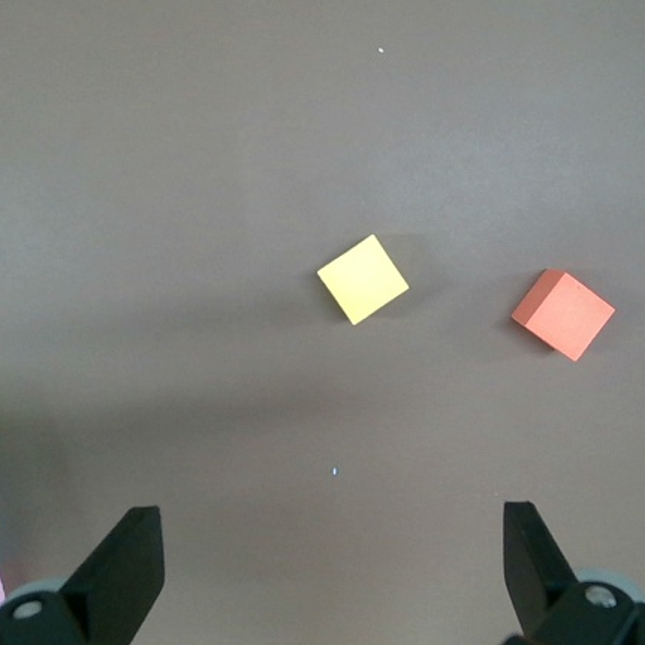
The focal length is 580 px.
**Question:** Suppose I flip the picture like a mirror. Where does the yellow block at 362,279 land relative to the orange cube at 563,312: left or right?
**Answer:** Right.

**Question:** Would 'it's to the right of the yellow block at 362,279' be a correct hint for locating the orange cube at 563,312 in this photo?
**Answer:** Yes.

